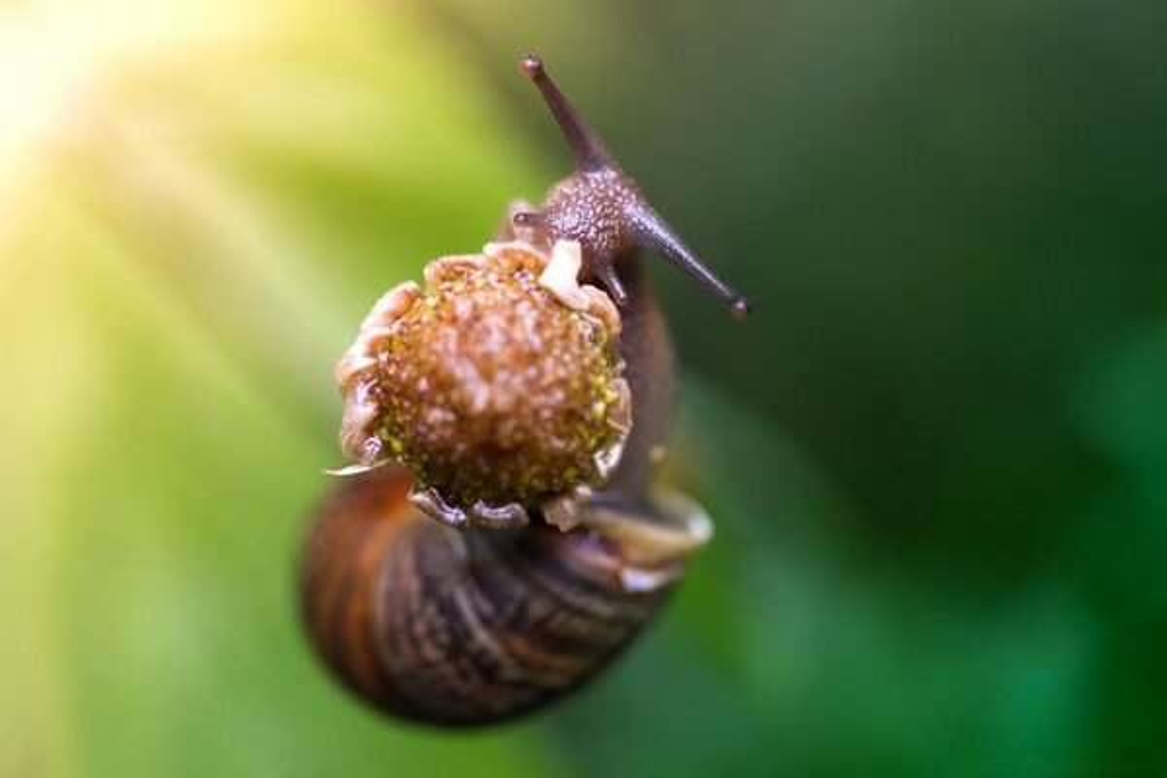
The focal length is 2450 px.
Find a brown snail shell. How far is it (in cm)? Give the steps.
Location: (481, 598)
Opposite edges: (306, 609), (679, 574)
Apparent span = √((679 − 306)² + (609 − 574)²) = 375 px
Actual span ≈ 2.6 cm
Distance = focal length × actual span / apparent span = 2450 × 2.6 / 375 = 17.0 cm
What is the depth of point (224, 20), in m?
0.221
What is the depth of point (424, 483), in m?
0.140
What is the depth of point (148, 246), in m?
0.213
